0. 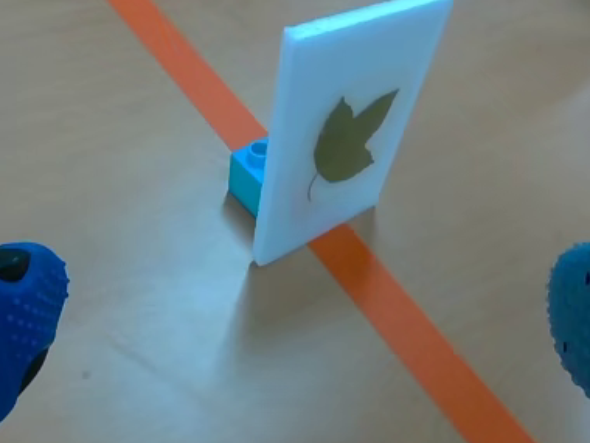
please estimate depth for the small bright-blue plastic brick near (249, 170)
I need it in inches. 8.6
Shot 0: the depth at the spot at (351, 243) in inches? 9.1
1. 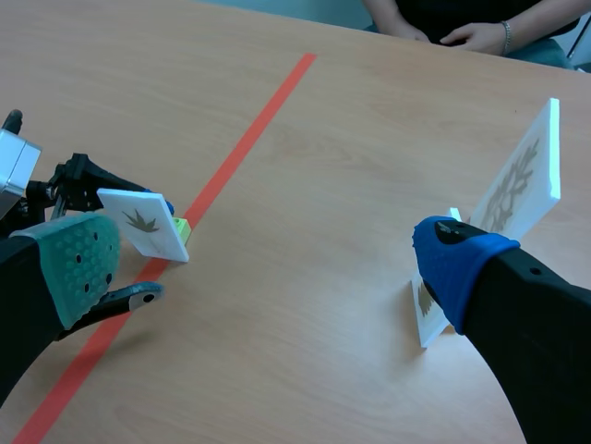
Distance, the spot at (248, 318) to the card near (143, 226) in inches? 4.9
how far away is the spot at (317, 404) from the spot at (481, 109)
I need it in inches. 16.8
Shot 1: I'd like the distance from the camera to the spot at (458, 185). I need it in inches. 16.3
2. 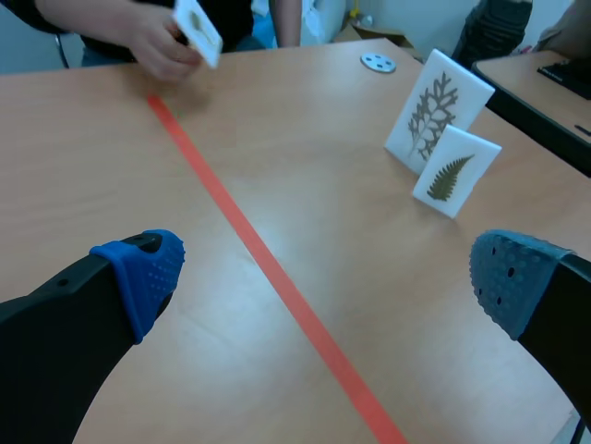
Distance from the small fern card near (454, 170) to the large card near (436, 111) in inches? 3.3
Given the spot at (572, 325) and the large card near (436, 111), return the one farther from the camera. large card near (436, 111)
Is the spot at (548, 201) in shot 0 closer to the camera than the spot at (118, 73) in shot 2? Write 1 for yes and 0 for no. 1
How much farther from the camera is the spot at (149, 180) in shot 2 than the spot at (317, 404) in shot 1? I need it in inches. 4.8
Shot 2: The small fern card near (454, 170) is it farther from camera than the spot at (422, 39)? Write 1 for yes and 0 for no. 0
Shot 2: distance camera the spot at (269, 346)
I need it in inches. 12.5
